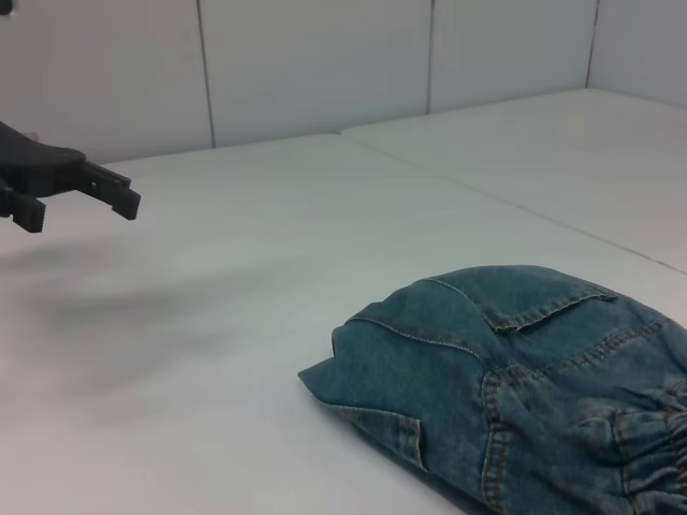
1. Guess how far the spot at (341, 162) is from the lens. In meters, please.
approx. 0.90 meters
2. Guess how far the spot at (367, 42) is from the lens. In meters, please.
approx. 1.02 meters
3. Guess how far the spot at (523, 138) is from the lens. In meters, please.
approx. 0.99 meters
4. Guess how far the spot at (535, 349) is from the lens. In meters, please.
approx. 0.40 meters
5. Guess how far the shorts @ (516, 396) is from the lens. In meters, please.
approx. 0.34 meters
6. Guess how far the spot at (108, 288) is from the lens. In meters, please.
approx. 0.56 meters
